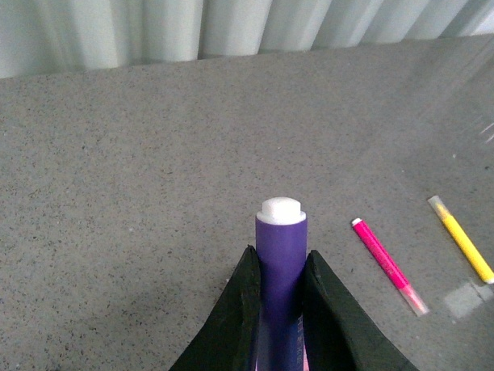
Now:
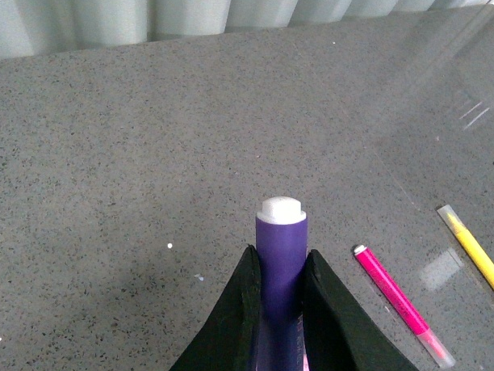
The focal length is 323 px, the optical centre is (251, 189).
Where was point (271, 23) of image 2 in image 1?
[297, 46]
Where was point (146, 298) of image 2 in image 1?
[190, 239]
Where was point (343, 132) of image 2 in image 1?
[351, 134]
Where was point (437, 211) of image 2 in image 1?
[428, 200]
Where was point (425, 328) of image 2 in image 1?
[407, 284]
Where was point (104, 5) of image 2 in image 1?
[167, 31]
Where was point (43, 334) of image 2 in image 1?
[120, 253]
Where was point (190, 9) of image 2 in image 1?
[231, 34]
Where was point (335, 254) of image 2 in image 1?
[336, 224]
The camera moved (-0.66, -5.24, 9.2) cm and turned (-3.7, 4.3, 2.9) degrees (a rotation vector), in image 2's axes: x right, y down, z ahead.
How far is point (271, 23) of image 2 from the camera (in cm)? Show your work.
Same point in image 1: (297, 46)
Lens distortion: small
Corrected for the turn = (297, 46) rotated by (3.7, -4.3, -2.9) degrees = (266, 20)
Disparity in x = 266 - 271 = -5 px, too small to triangulate
Depth ≈ 49.4 cm
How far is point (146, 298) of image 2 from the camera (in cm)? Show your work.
Same point in image 1: (190, 239)
Lens distortion: small
Corrected for the turn = (190, 239) rotated by (3.7, -4.3, -2.9) degrees = (167, 222)
Disparity in y = 222 - 298 = -76 px
Pixels from centre = 222 - 189 = 33 px
Depth = (focal length × move down - pixels from centre × move ahead) / disparity = (323 × (-5.24) - 33 × 9.2) / (-76) = (-1692.52 - 303.6) / (-76) = -1996.12 / (-76) = 26.3 cm
